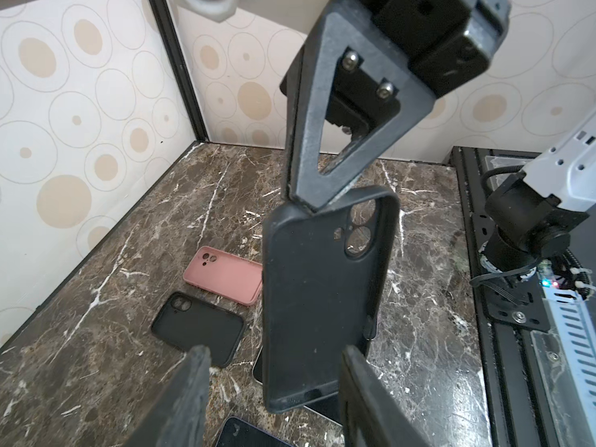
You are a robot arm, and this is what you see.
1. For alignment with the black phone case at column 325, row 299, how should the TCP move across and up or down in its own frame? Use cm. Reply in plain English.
Aligning the claw with the black phone case at column 325, row 299 in gripper coordinates takes 3.2 centimeters right and 2.7 centimeters down.
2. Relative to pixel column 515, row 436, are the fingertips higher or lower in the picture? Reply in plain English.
In the picture, the fingertips appear higher than pixel column 515, row 436.
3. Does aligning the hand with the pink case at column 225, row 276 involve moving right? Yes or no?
No.
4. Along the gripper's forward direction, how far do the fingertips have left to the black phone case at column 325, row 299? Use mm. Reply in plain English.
Ignoring sideways offset, the black phone case at column 325, row 299 is ahead of the fingertips along the gripper's axis by 56 millimeters.
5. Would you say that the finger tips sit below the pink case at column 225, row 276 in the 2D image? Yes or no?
Yes.
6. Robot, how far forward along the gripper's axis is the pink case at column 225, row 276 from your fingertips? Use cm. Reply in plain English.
The approach-axis offset between the TCP and the pink case at column 225, row 276 is 32.4 centimeters.
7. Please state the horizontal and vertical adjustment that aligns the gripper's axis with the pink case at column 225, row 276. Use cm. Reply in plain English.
In the gripper's own frame, pointing the fingers straight at the pink case at column 225, row 276 calls for a shift of 8.2 centimeters left and 23.6 centimeters down.
